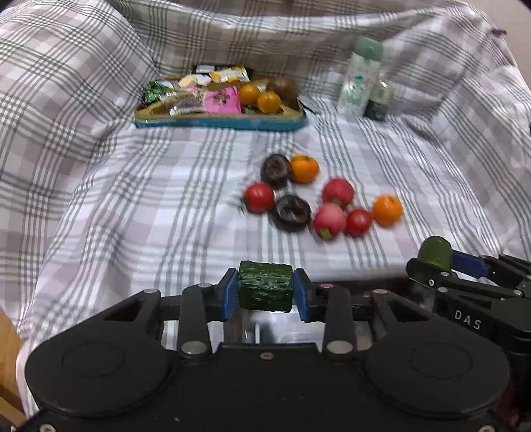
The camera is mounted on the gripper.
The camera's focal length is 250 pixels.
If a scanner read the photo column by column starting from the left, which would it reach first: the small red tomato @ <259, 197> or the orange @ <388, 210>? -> the small red tomato
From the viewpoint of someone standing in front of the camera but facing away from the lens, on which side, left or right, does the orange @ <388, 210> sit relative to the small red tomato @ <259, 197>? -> right
